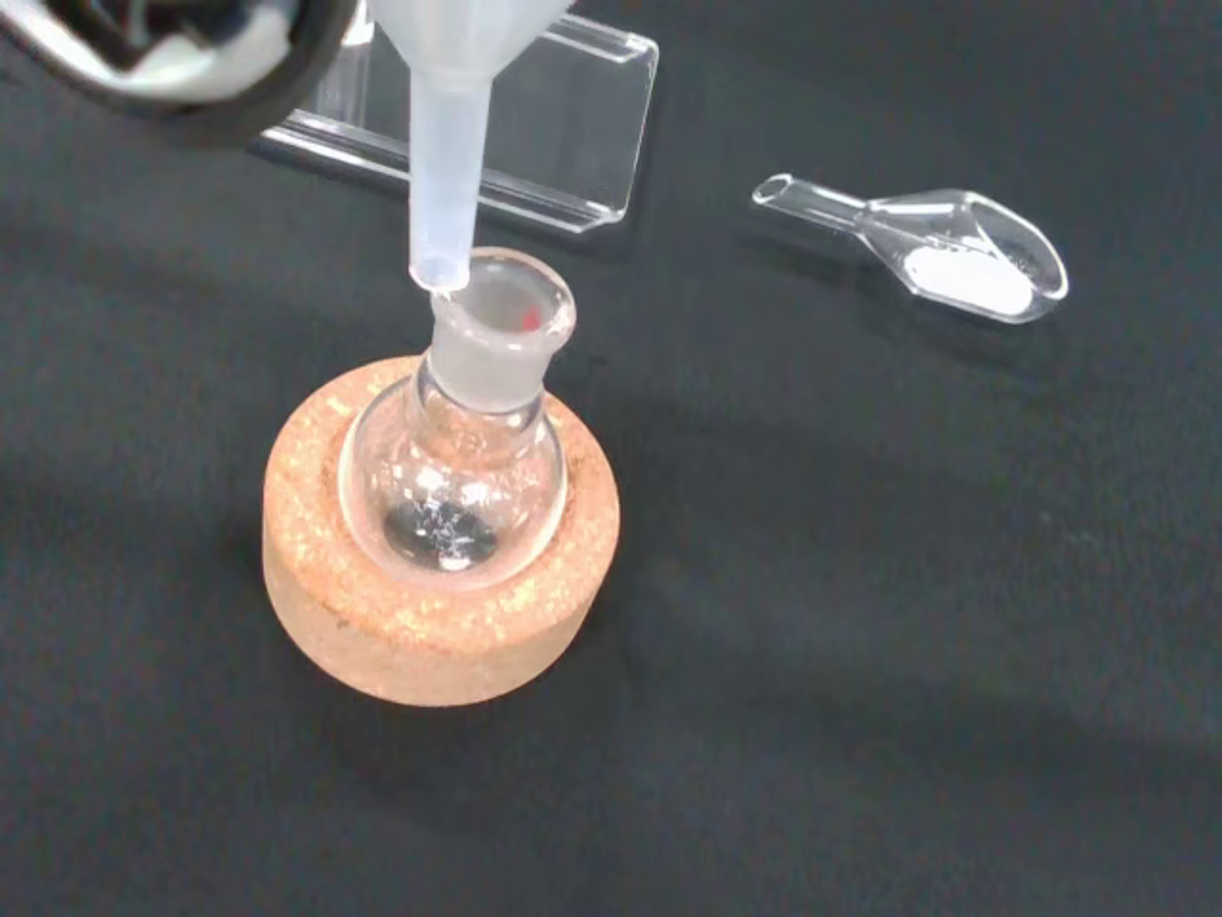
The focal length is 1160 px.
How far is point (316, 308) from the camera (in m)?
0.314
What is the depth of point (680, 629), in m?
0.287
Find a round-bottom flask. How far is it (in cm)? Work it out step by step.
Position in the image: (451, 463)
Edges: (364, 414), (549, 423)
Size in the image = sqrt((549 - 364)**2 + (423 - 414)**2) = 185 px
True size ~ 3.9 cm
Depth = focal length * true size / size in the image = 1160 * 3.9 / 185 = 24.5 cm
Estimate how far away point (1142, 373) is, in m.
0.389
